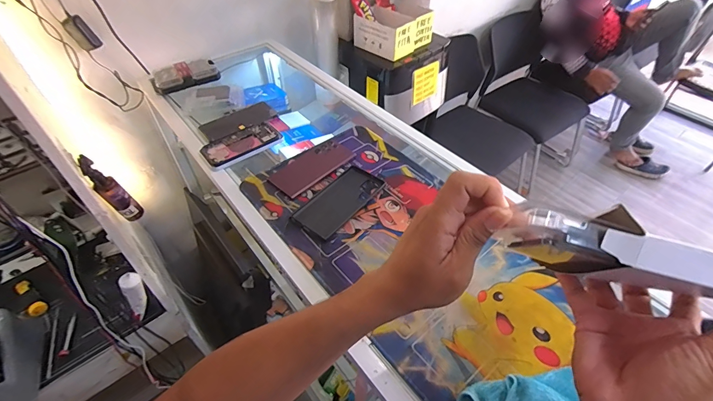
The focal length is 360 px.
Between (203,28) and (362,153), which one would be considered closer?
(362,153)

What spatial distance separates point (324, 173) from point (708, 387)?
21.36 inches

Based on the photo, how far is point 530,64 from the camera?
6.696 feet

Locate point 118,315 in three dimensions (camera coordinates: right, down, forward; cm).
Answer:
(-49.4, 23.9, 74.3)

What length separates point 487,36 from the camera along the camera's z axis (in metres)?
1.76

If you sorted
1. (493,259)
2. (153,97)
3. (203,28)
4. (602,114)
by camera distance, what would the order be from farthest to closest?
(602,114)
(203,28)
(153,97)
(493,259)

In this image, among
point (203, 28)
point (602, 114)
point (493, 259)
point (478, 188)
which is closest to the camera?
point (478, 188)

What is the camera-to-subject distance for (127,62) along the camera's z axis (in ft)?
2.71

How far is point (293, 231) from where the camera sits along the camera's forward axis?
1.878 ft

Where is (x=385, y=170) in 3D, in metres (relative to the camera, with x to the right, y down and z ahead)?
(0.055, -0.056, 0.680)

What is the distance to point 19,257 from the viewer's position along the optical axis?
0.81 metres

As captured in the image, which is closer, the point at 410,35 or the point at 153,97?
the point at 153,97

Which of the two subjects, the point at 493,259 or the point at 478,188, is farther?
the point at 493,259

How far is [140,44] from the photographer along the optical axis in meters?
0.93

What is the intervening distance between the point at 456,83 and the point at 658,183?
136.3 centimetres

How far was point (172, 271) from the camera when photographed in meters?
1.27

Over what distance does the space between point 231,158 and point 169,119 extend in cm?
41.1

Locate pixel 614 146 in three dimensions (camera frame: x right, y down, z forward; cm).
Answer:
(153.3, -32.1, 212.1)

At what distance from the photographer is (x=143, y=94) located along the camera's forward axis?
88.6 cm

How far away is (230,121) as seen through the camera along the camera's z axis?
773mm

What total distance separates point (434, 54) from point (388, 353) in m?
0.95

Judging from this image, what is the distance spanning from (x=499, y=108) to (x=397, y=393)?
187.1 cm

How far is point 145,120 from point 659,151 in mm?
2786
